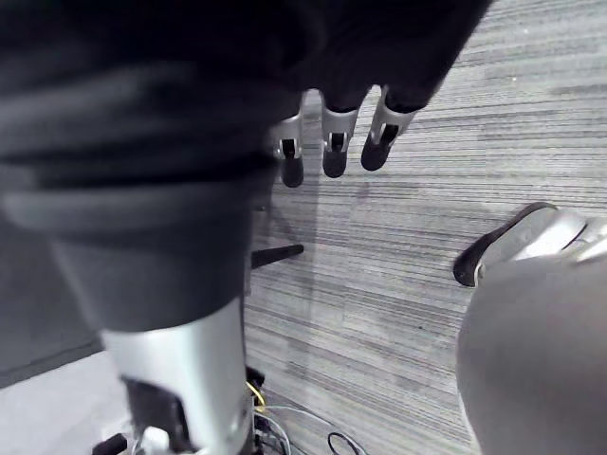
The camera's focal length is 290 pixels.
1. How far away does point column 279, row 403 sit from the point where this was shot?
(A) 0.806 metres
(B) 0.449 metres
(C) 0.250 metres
A
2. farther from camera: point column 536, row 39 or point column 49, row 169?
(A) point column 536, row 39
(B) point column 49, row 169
A
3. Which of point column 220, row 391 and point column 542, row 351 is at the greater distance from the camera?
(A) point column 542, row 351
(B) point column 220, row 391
A
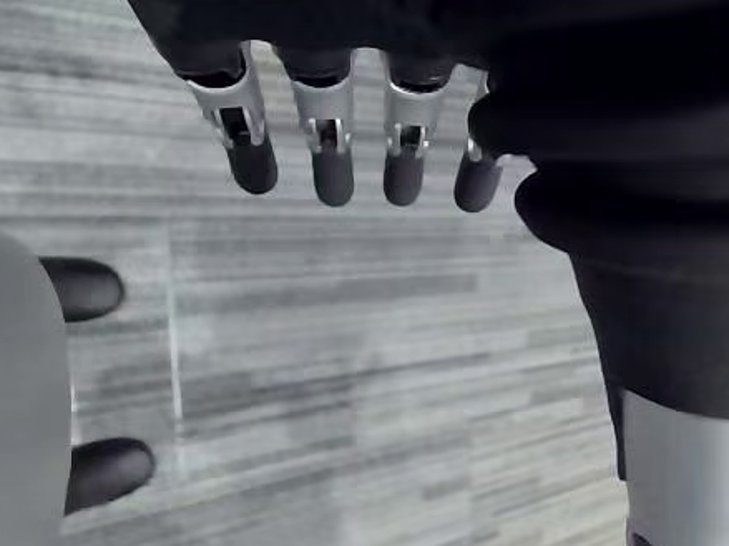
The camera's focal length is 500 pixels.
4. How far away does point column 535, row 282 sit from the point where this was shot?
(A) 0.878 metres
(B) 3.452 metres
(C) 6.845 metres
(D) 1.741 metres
A
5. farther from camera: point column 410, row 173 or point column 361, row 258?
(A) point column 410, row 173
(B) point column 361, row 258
B
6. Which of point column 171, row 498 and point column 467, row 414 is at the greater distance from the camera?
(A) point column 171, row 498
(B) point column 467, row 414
B
